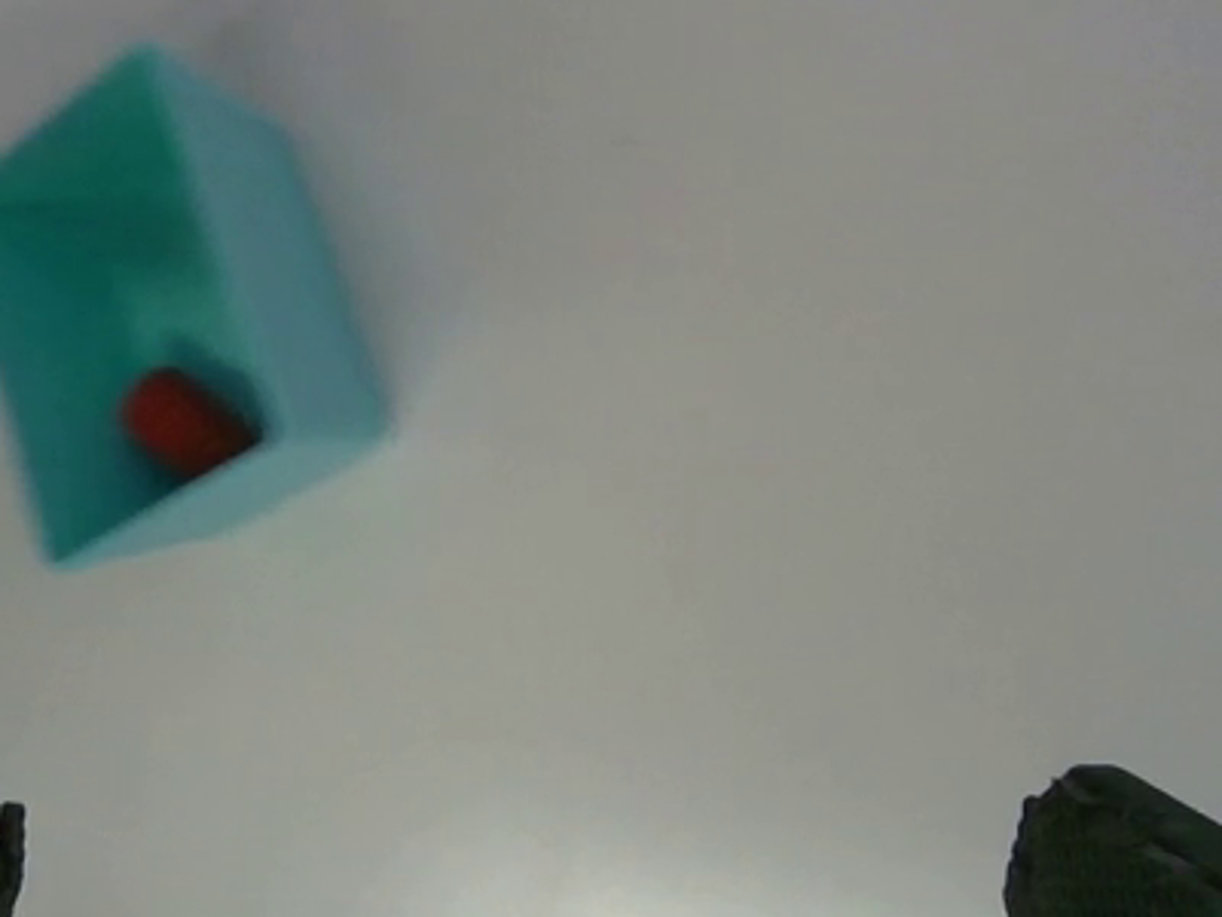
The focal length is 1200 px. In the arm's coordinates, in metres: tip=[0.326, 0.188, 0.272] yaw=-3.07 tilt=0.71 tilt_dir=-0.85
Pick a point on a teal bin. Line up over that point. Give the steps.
Teal bin: pixel (139, 239)
Spot straight below the gripper: (941, 607)
Gap right in the picture ≈ -0.286 m
Gap up in the picture ≈ 0.134 m
Picture right, in the arm's axes = (cos(yaw), sin(yaw)) = (cos(-3.07), sin(-3.07)) = (-0.997, -0.072)
Picture up, in the arm's axes = (-sin(yaw), cos(yaw)) = (0.072, -0.997)
Move = gap right * picture right + gap up * picture up = -0.286 * (-0.997, -0.072) + 0.134 * (0.072, -0.997) = (0.295, -0.113) m
New position = tip + move = (0.326, 0.188) + (0.295, -0.113) = (0.621, 0.075) m
Length of the move = sqrt(0.295^2 + (-0.113)^2) = 0.316 m
Already lined up (within 0.02 m)? 0.316 >= 0.02, so no
